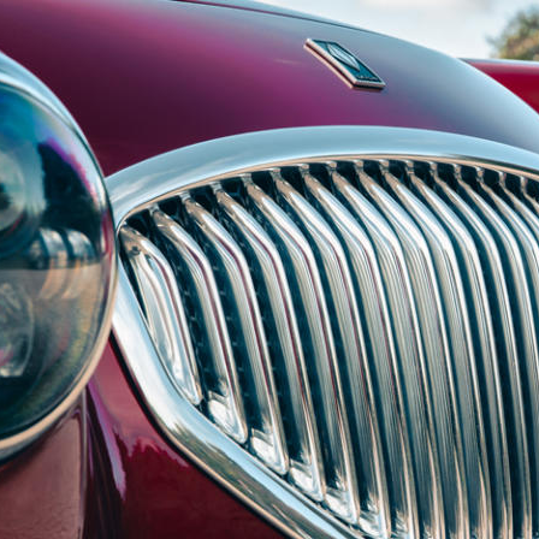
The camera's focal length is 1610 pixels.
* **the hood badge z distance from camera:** 1.3 metres
